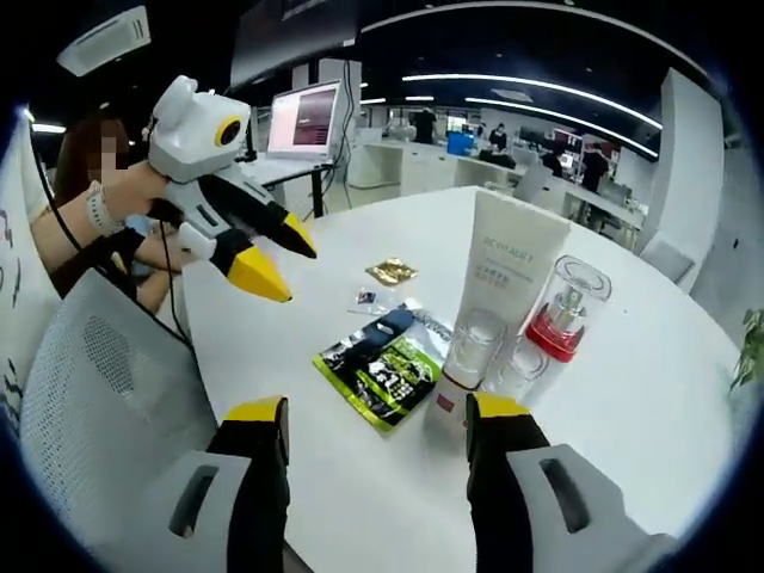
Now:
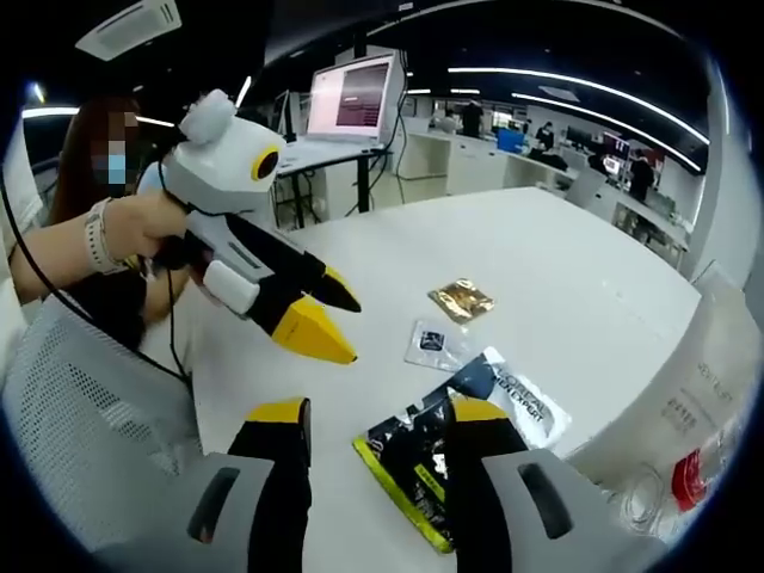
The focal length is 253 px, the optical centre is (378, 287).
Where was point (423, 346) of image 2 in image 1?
[360, 302]
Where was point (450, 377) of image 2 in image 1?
[379, 318]
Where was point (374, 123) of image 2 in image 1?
[324, 142]
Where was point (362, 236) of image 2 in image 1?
[316, 235]
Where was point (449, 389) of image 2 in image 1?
[379, 325]
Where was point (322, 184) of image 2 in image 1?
[281, 197]
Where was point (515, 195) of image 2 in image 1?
[455, 193]
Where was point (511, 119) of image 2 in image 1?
[465, 123]
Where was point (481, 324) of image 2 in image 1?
[406, 286]
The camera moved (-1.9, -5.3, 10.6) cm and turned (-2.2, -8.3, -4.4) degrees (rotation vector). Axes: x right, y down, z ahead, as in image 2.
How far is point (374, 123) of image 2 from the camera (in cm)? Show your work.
Match in image 1: (324, 142)
Lens distortion: too large to triangulate
Estimated depth ≈ 48.3 cm
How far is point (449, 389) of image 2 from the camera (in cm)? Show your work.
Match in image 1: (379, 325)
Lens distortion: too large to triangulate
Estimated depth ≈ 20.0 cm
